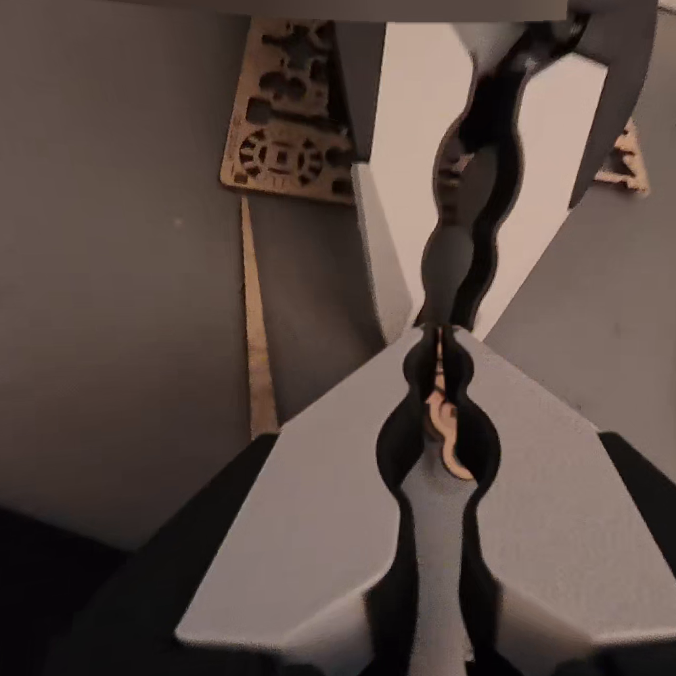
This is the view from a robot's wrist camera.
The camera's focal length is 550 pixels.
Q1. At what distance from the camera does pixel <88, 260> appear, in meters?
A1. 0.198 meters.

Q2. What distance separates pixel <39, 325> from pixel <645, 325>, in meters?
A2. 0.214 meters.

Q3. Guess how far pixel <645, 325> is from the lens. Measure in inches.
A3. 8.1 inches.

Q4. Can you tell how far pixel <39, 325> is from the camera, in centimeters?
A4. 18.5 centimeters.

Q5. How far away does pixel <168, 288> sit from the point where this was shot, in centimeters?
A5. 19.5 centimeters.

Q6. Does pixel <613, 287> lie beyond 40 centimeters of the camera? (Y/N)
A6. N.

